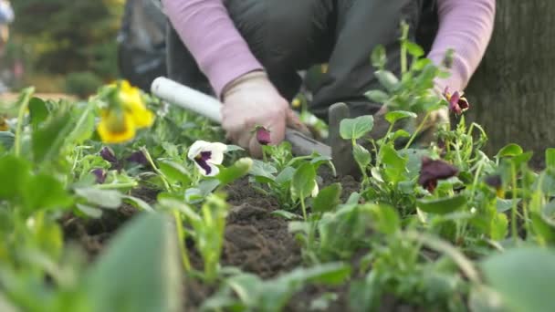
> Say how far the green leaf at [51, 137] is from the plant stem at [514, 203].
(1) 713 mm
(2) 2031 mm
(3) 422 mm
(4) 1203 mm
3
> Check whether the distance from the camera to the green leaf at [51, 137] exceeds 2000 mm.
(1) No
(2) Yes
1
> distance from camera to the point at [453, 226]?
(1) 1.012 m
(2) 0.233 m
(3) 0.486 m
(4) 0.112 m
1
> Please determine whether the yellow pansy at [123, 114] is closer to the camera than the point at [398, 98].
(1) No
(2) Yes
2
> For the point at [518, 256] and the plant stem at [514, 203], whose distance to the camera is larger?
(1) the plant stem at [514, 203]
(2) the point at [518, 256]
1
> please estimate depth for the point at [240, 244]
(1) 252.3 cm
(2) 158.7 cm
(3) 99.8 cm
3
